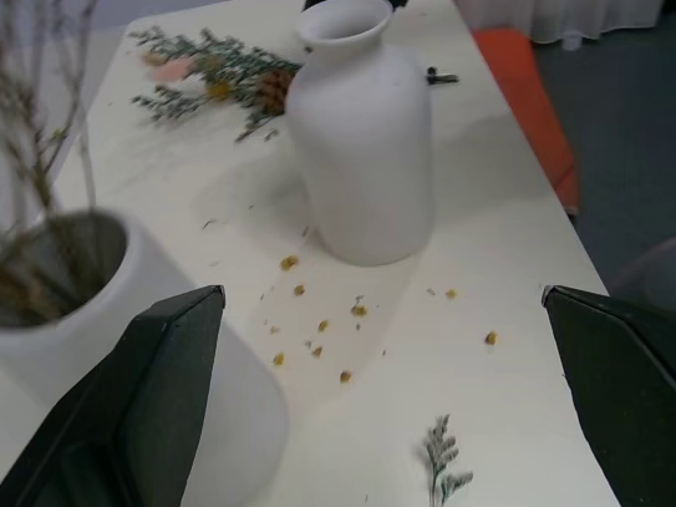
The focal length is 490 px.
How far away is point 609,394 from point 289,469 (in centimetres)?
19.0

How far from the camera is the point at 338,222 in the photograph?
0.295 meters

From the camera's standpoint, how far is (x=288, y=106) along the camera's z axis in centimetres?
26.6

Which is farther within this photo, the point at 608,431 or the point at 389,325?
the point at 389,325

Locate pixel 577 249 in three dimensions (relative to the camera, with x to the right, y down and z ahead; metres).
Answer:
(0.145, -0.002, 0.298)

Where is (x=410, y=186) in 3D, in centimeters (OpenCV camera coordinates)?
(4.1, -3.8, 27.9)

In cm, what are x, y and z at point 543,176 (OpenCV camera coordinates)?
(14.4, -5.4, 34.6)

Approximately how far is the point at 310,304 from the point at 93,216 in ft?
0.536

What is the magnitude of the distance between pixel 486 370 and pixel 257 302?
0.478 ft

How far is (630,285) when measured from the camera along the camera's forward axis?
0.420 meters

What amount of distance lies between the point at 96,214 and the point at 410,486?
0.573 feet

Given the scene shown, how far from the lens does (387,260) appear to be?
0.313 m

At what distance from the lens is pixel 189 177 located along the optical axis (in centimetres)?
41.7

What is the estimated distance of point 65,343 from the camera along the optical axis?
0.436ft

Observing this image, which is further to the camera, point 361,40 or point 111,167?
point 111,167

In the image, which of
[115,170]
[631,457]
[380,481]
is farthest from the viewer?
[115,170]

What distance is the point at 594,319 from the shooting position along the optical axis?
0.084m

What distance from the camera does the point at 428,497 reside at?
0.709 ft

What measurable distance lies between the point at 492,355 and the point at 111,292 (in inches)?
7.66

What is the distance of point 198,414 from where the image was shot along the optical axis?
8.7 cm

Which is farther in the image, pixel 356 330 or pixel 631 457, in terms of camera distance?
pixel 356 330

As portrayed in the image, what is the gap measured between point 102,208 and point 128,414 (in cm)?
11.9

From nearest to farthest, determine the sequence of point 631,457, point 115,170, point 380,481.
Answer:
point 631,457, point 380,481, point 115,170
